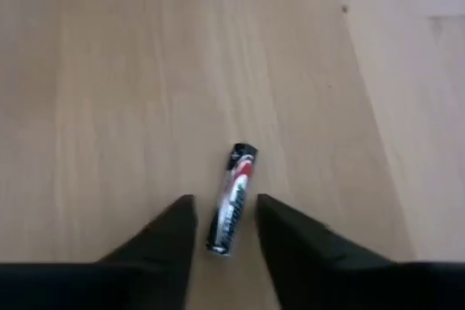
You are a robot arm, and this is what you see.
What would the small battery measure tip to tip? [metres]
About 0.040 meters, I think.
